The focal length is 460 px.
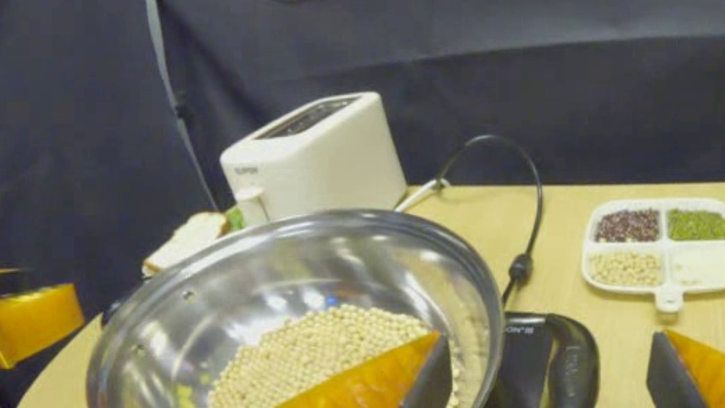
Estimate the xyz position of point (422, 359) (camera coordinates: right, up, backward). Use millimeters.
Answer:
(16, -57, -137)

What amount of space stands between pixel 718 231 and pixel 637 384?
0.680 feet

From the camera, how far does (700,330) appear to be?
25.3 cm

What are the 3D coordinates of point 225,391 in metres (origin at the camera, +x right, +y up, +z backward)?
(-0.105, -0.138, -0.270)

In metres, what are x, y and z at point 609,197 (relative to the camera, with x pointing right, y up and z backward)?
(0.281, 0.005, -0.456)

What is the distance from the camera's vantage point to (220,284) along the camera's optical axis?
0.352 meters

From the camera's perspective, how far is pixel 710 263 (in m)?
0.292

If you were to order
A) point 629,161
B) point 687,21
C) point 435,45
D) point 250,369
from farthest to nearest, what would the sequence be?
point 435,45, point 629,161, point 687,21, point 250,369

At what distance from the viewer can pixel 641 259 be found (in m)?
0.334

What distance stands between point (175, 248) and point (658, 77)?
674mm

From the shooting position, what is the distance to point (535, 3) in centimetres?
52.9

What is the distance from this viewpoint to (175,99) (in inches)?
33.00

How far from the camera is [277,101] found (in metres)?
0.786

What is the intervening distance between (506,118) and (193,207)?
0.682 m

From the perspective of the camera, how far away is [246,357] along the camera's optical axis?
0.985 ft

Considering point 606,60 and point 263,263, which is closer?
point 263,263

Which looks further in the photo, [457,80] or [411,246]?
[457,80]

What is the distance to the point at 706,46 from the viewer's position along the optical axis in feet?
1.379

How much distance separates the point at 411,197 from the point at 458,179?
167 mm

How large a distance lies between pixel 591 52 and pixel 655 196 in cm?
24.9

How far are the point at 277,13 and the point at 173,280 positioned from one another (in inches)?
22.15

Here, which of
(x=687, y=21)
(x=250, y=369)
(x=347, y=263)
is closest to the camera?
(x=250, y=369)

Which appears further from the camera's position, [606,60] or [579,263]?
[606,60]
